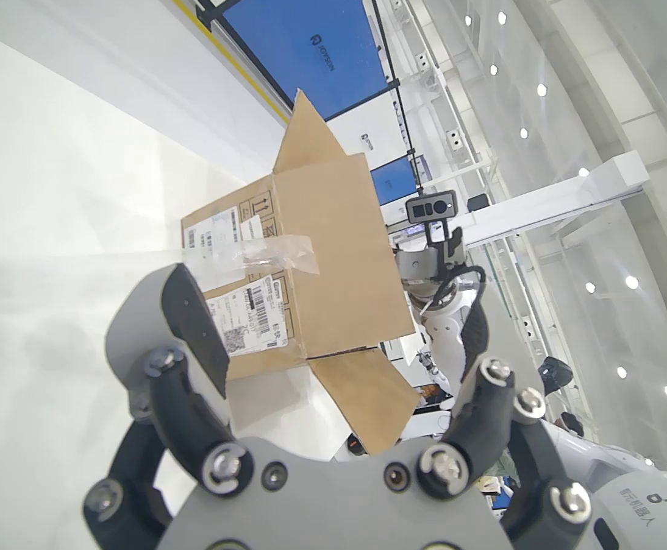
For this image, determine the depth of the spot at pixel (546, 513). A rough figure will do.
6 centimetres

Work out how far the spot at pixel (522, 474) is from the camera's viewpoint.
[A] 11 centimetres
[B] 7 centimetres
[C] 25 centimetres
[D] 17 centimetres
[B]

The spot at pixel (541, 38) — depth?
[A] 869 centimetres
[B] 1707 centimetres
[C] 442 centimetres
[C]

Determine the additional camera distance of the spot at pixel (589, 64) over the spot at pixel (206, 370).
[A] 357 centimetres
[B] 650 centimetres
[A]

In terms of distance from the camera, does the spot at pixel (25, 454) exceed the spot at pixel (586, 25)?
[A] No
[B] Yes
[A]

